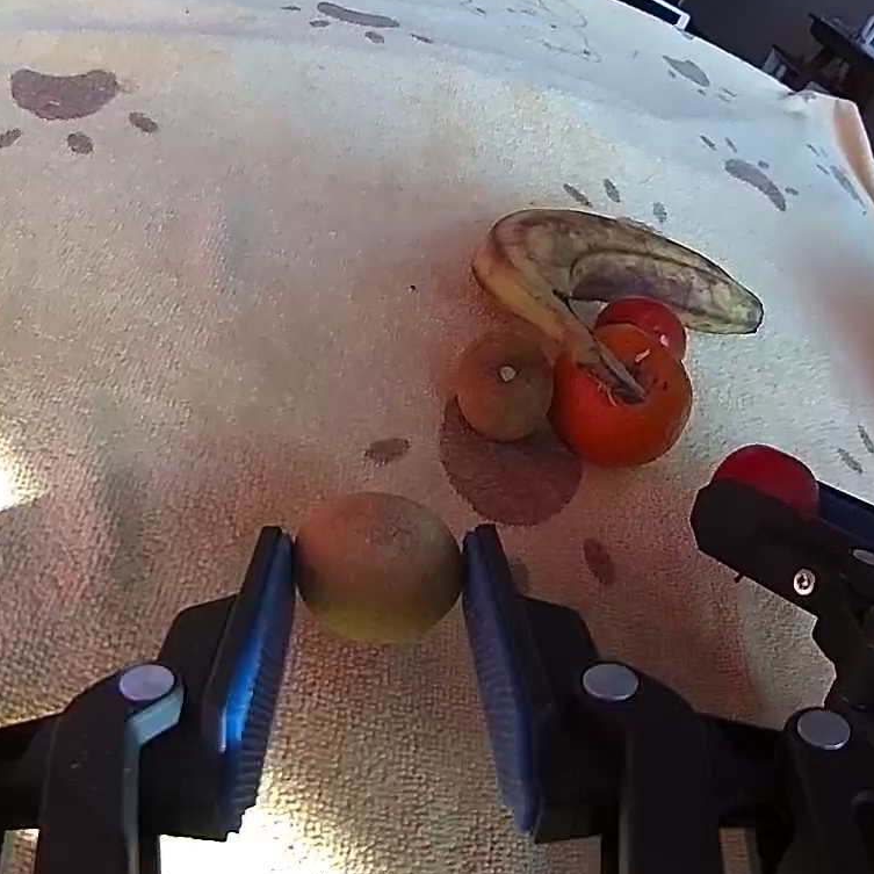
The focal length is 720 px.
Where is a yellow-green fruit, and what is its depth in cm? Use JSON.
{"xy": [380, 569], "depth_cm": 11.1}
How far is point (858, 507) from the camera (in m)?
0.147
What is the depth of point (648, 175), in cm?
32.0
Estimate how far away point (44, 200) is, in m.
0.190
